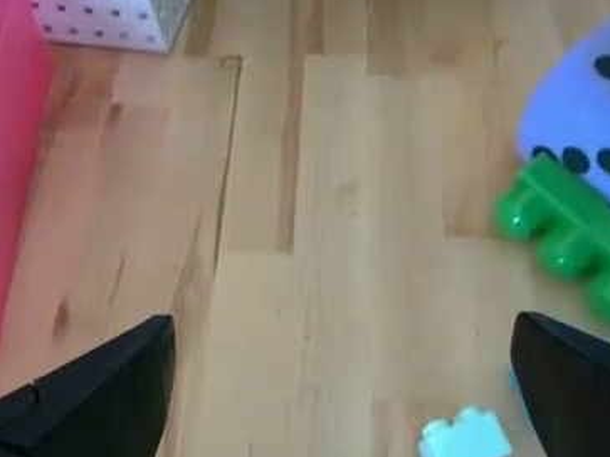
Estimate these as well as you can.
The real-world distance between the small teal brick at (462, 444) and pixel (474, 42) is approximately 27.6 cm.
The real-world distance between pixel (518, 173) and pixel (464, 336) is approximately 9.4 cm.
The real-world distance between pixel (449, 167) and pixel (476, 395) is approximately 13.8 cm.
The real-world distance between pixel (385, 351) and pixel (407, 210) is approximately 8.7 cm.
